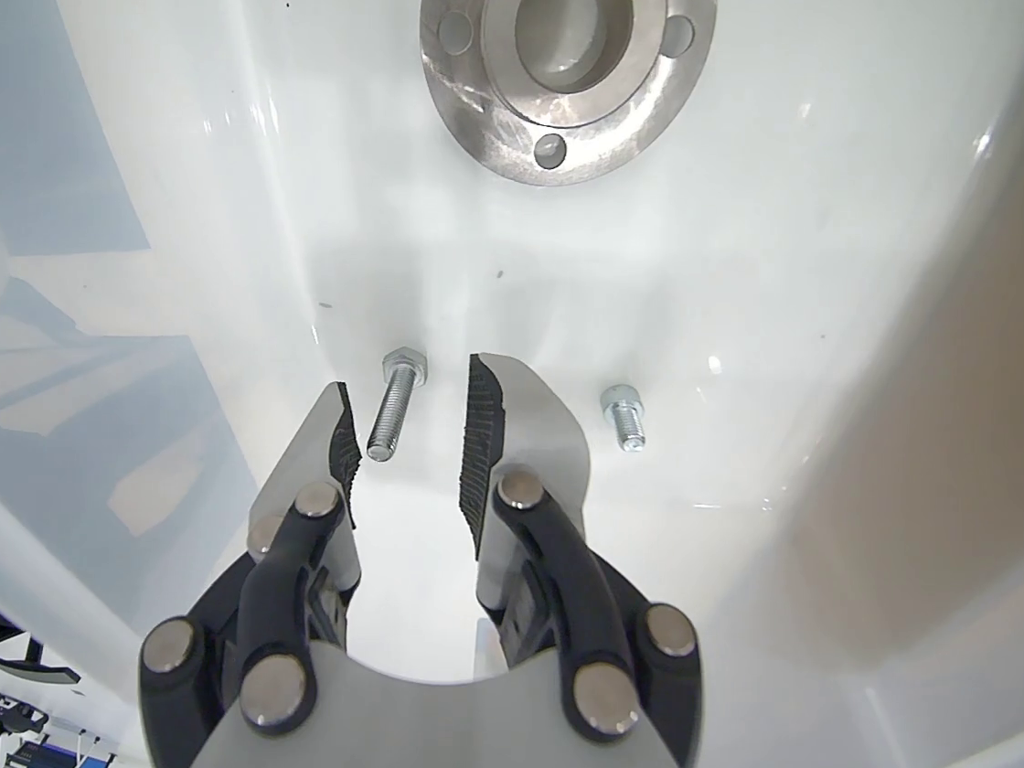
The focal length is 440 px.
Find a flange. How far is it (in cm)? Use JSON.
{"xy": [468, 63], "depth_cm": 8.3}
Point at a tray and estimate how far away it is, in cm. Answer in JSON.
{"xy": [797, 338], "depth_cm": 12.1}
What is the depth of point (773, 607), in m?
0.148
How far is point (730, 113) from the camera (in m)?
0.091
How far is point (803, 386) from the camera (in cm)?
13.1
